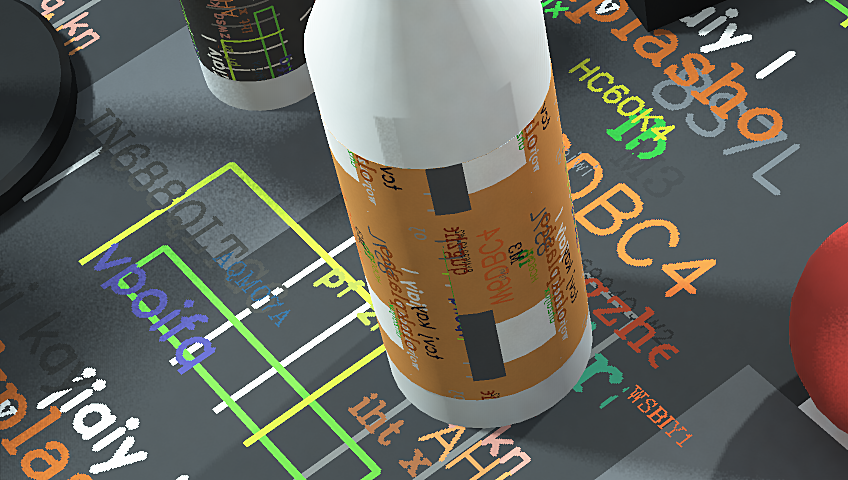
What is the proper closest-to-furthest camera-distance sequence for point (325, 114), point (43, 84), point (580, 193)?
point (325, 114), point (580, 193), point (43, 84)

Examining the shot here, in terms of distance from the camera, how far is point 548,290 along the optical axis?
0.644 m

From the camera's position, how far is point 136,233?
0.753m

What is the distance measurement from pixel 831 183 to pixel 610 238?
74mm

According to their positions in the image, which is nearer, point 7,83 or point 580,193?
point 580,193

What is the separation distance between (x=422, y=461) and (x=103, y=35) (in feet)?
0.762

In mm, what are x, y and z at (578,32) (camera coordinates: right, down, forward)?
(54, -73, 781)

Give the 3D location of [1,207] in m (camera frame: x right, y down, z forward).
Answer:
(-0.145, -0.011, 0.762)

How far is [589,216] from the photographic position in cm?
72.7

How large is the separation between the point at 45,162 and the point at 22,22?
6.5 centimetres

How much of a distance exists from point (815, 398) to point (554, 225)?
0.089 meters

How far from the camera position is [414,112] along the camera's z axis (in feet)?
1.878

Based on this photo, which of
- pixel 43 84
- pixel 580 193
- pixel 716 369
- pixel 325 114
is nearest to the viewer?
pixel 325 114

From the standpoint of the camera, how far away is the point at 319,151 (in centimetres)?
76.4

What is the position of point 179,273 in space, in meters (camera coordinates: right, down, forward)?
(-0.081, 0.011, 0.739)

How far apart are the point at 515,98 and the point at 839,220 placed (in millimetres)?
171

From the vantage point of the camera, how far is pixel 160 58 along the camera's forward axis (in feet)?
2.641

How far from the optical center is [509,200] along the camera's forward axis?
0.606 m

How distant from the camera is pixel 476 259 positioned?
618mm

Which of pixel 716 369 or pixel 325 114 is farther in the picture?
pixel 716 369

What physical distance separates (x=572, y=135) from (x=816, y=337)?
15.6 centimetres

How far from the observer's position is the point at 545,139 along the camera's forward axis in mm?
606

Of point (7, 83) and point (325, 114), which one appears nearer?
point (325, 114)
